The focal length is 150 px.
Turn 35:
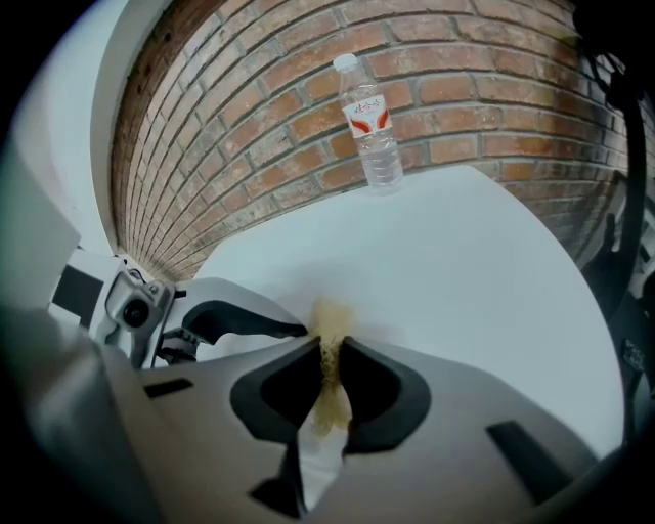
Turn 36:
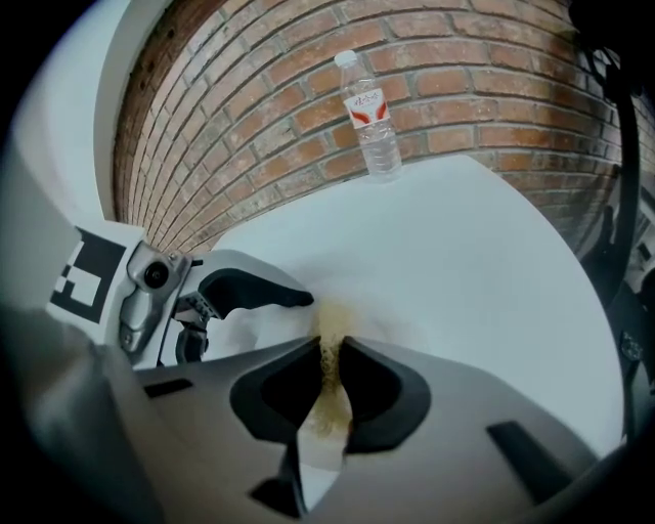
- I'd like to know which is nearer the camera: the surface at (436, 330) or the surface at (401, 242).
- The surface at (436, 330).
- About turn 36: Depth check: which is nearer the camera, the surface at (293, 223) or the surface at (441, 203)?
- The surface at (441, 203).
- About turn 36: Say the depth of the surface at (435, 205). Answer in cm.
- 17 cm.
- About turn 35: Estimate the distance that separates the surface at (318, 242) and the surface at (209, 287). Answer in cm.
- 16 cm.
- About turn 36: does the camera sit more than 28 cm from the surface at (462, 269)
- No.
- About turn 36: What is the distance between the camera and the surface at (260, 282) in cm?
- 12 cm.
